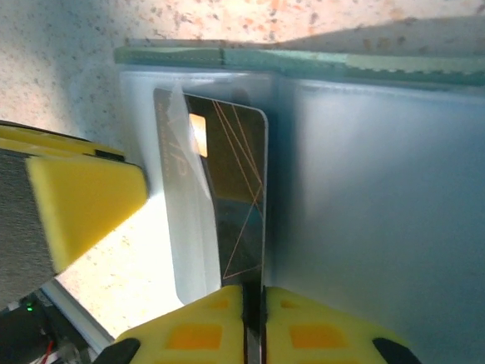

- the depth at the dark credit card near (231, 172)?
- Looks like 93 millimetres.
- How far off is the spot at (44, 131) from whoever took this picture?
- I'd estimate 148 millimetres.
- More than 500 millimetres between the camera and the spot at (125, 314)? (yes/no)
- No.
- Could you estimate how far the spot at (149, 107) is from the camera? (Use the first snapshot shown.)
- About 125 millimetres.
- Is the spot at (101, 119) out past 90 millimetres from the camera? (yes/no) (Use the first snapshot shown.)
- Yes.
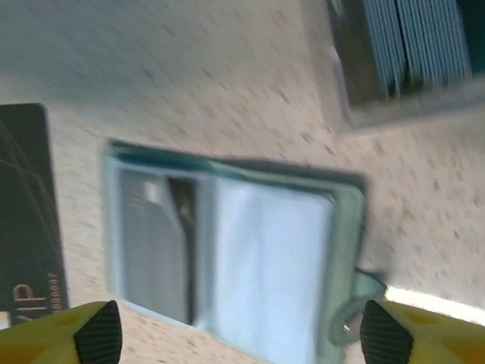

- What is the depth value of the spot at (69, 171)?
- That's 251 millimetres.
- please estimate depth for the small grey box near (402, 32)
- 138 millimetres, roughly.
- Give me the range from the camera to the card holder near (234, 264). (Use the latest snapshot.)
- About 186 millimetres from the camera.
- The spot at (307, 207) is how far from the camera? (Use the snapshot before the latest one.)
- Somewhere near 91 millimetres.
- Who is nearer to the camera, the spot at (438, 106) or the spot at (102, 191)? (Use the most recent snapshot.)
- That would be the spot at (438, 106).
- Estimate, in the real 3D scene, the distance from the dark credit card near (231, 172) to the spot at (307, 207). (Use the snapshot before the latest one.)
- Around 23 millimetres.
